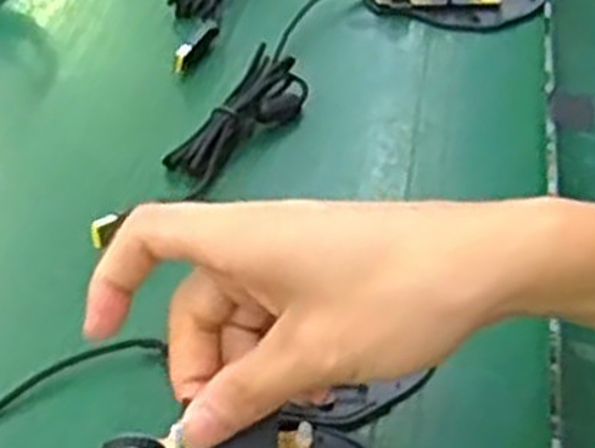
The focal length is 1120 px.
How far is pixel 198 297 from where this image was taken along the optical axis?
40.3 cm

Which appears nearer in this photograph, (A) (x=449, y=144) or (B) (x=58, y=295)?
(B) (x=58, y=295)

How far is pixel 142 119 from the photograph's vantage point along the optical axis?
2.011 ft

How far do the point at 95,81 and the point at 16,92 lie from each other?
1.75 inches

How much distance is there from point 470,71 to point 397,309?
316mm

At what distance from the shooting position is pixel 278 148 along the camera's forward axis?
587mm

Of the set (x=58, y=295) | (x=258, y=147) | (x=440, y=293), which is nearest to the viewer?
(x=440, y=293)

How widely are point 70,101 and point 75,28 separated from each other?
0.082 m

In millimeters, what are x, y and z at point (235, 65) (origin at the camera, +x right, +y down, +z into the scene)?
(-36, -92, 653)

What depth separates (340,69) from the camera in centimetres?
64.1

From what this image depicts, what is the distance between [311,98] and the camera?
2.024 ft

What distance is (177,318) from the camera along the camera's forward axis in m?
0.404

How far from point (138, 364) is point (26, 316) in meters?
0.077

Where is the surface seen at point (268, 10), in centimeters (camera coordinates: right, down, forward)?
(-1.8, -13.3, 69.8)

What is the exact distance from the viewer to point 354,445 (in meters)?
0.425

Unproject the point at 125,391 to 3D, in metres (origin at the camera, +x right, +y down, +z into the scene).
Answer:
(-0.070, 0.068, 0.457)

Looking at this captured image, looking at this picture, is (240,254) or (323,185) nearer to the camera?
(240,254)

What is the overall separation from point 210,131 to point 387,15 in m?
0.176

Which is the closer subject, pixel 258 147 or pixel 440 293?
pixel 440 293

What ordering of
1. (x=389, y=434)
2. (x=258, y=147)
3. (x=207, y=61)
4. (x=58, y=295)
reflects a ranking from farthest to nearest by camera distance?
(x=207, y=61) > (x=258, y=147) > (x=58, y=295) > (x=389, y=434)

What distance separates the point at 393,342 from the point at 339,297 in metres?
0.023

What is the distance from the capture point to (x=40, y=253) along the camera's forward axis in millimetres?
543

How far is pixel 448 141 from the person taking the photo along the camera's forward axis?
591 mm
